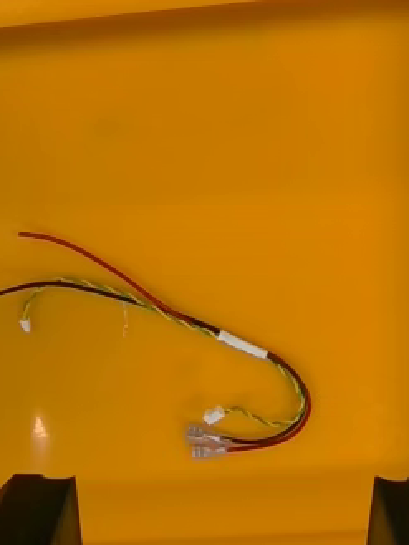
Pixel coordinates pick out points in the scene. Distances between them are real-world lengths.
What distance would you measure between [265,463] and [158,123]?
0.588ft

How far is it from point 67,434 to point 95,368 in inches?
1.65

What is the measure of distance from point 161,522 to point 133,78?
230mm

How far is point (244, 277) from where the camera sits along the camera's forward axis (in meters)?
0.295

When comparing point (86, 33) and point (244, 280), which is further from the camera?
point (244, 280)

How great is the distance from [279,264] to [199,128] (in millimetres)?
70

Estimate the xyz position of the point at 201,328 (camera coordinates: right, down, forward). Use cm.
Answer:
(-0.1, 2.5, 30.7)

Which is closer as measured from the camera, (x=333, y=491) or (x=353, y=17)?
(x=353, y=17)

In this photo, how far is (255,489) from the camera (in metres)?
0.348

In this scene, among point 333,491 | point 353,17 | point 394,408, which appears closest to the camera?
point 353,17

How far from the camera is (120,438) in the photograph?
338 millimetres

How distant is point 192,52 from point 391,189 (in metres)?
0.101

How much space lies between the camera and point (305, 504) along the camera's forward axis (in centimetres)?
35.0

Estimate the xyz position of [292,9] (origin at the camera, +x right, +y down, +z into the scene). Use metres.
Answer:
(0.034, -0.102, 0.242)

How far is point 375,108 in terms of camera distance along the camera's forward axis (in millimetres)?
258

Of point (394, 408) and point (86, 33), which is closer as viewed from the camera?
point (86, 33)

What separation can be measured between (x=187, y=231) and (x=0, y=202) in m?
0.082

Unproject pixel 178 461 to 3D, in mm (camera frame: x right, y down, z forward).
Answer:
(-13, 93, 342)

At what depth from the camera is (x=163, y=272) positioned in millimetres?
296

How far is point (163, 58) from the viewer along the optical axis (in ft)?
0.832

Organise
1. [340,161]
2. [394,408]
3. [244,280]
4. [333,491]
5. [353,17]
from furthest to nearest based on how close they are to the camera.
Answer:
[333,491]
[394,408]
[244,280]
[340,161]
[353,17]

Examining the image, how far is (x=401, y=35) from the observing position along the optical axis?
24.5cm

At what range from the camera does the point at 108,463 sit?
34.5 cm
